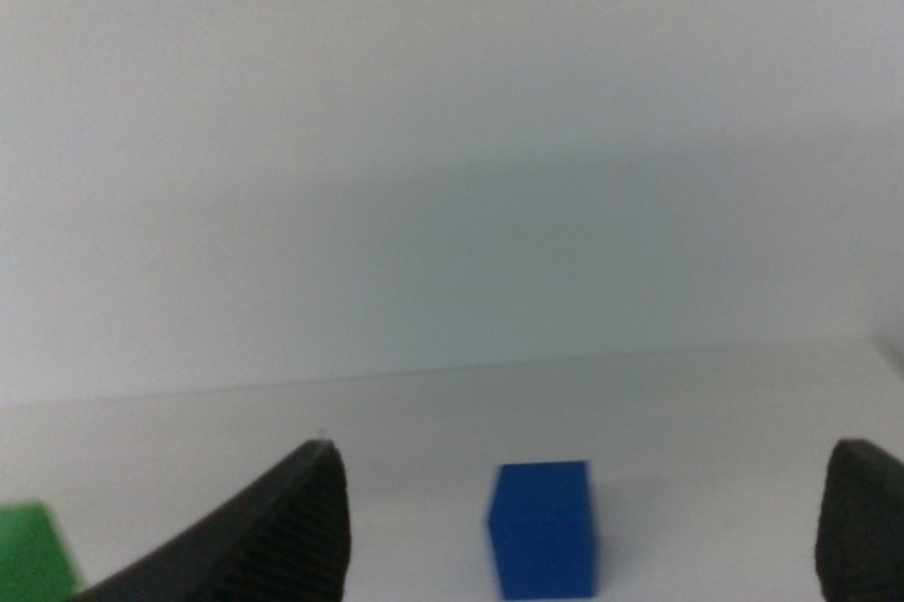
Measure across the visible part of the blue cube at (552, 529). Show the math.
True span ≈ 5.2 cm
Endpoints: (489, 533), (594, 528)
Span in the image = √((594 - 489)² + (533 - 528)²) = 105 px
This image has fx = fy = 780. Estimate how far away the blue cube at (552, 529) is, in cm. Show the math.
Distance = focal length × true span / span in the image = 780 × 5.2 / 105 = 38.6 cm
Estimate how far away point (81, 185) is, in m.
0.639
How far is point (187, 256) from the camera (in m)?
0.656
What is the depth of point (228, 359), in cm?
68.7
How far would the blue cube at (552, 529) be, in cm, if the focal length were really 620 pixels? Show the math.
Distance = focal length × true span / span in the image = 620 × 5.2 / 105 = 30.7 cm
